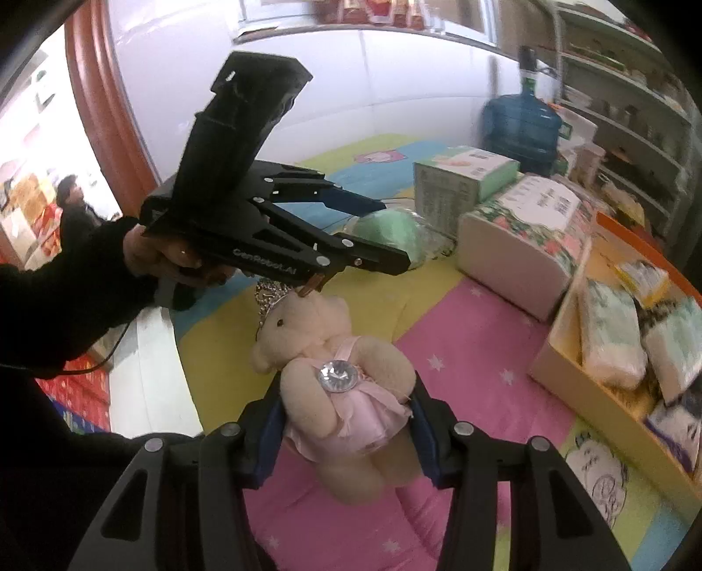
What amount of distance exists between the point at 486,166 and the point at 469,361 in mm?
156

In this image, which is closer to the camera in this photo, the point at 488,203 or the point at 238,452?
the point at 238,452

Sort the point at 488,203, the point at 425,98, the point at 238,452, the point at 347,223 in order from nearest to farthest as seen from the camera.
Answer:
the point at 238,452
the point at 488,203
the point at 347,223
the point at 425,98

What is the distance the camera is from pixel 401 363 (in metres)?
0.108

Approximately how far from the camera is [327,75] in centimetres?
36.7

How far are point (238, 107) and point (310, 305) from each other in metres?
0.100

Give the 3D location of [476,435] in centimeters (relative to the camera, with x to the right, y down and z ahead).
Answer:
(4.0, 4.0, 7.0)

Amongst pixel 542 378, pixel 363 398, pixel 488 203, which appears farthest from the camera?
pixel 488 203

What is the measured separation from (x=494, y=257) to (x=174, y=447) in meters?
0.199

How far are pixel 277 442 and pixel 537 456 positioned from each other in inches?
3.42

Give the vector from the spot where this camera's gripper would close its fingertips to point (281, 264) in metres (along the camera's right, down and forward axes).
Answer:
(-0.034, -0.057, 0.001)

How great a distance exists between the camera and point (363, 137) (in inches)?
19.78

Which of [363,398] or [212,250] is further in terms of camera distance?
[212,250]

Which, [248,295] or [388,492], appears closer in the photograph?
[388,492]

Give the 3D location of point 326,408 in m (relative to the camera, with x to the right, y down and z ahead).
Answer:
(-0.007, 0.035, 0.087)

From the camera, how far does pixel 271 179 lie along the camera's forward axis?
0.175 meters

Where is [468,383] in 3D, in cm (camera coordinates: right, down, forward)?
(7.0, 4.4, 14.1)

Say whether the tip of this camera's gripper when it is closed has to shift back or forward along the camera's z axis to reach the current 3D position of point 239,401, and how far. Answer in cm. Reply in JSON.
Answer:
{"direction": "forward", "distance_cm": 2.8}

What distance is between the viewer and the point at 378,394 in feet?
0.307

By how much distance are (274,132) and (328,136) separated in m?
0.116

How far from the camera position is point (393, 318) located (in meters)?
0.181

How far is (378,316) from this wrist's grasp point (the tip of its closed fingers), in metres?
0.066

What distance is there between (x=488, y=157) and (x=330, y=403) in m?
0.237

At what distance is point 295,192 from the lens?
192 mm

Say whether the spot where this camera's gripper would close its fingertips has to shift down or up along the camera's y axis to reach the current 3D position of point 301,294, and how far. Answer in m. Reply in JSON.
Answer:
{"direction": "up", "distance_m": 0.042}

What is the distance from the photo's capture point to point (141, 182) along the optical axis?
11.45 inches

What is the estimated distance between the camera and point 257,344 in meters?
0.123
